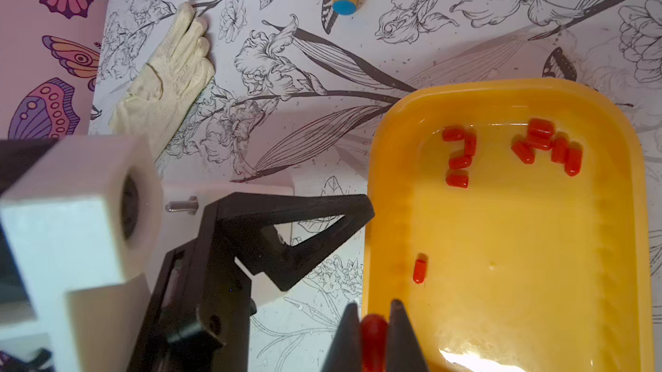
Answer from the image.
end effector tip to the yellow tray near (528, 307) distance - 20.0 centimetres
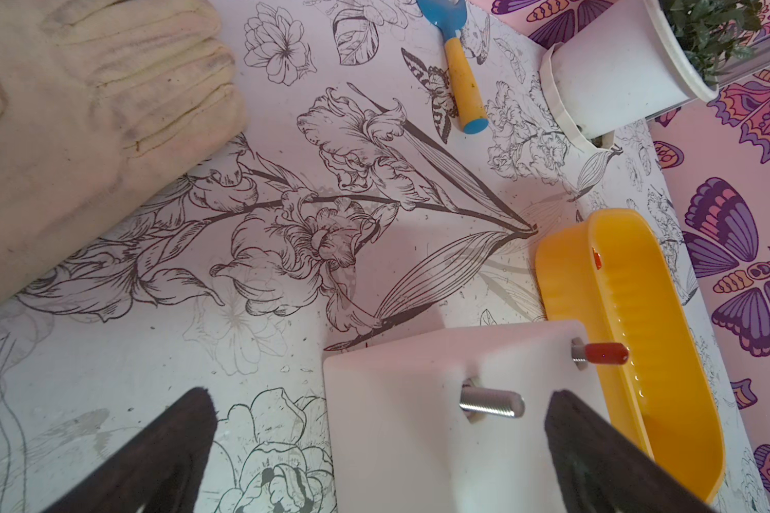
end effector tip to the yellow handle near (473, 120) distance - 29.1 centimetres
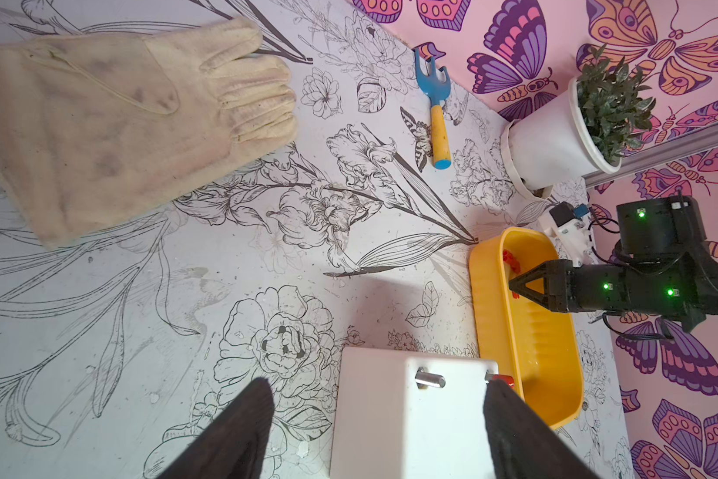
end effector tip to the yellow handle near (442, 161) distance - 38.2 centimetres
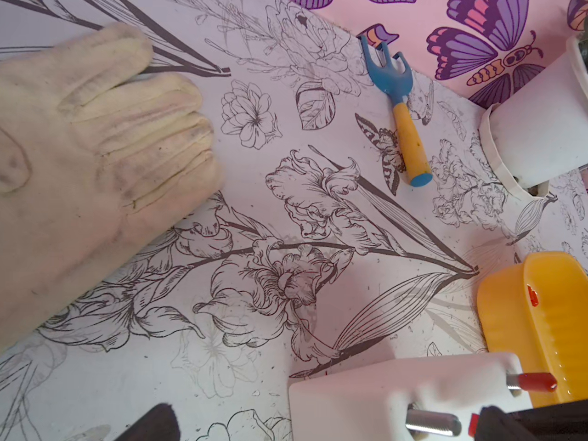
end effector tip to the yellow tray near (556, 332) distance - 43.8 centimetres
